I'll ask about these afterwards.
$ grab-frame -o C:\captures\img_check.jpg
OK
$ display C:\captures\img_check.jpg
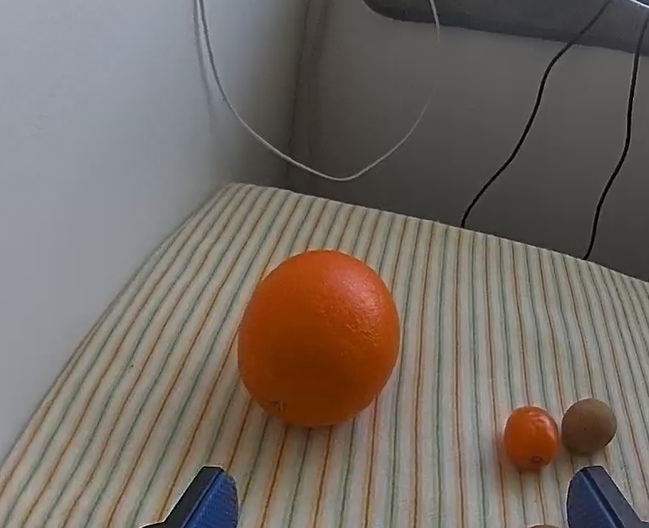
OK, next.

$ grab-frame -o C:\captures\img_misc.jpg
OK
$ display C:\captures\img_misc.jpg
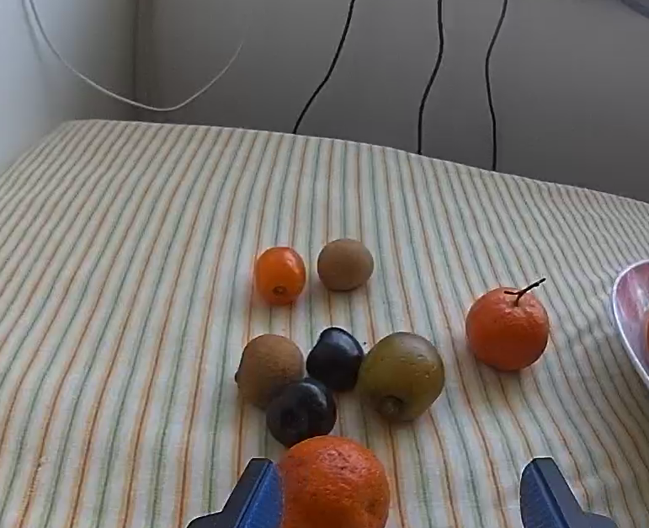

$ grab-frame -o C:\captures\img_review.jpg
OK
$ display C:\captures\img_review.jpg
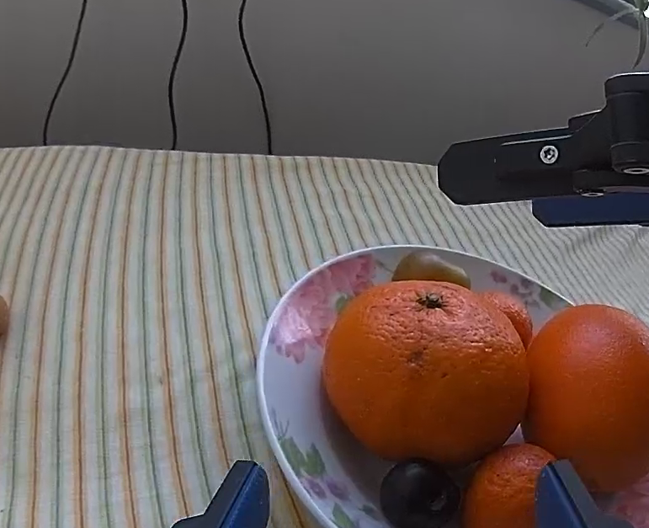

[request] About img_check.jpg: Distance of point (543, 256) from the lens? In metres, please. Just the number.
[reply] 0.329
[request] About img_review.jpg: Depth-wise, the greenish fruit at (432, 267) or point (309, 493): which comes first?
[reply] point (309, 493)
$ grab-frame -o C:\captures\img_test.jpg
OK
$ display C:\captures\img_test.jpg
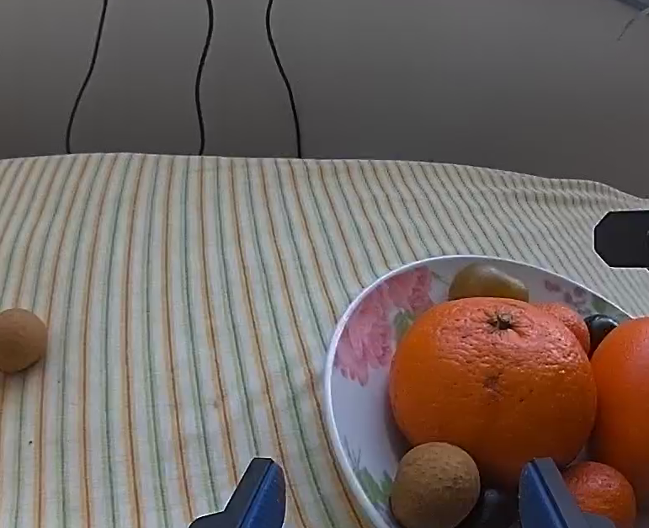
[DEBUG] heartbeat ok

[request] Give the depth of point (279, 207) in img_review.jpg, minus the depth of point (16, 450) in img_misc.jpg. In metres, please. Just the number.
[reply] 0.148
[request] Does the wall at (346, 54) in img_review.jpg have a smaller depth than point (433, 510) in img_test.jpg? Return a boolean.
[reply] False
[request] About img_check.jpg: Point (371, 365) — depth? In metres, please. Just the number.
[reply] 0.189
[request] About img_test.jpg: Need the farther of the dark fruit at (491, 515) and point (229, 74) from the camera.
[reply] point (229, 74)
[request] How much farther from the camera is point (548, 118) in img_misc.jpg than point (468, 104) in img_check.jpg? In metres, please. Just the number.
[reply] 0.071
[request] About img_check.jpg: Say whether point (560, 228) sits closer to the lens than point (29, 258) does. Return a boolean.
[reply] False
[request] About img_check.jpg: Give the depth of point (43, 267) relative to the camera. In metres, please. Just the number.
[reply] 0.198
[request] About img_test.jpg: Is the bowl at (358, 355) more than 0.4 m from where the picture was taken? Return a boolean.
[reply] False
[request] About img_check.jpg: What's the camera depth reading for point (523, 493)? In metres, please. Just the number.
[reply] 0.184
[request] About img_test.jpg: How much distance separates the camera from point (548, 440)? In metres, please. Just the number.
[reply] 0.139
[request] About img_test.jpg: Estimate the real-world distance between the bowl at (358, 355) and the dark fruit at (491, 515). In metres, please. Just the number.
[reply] 0.075
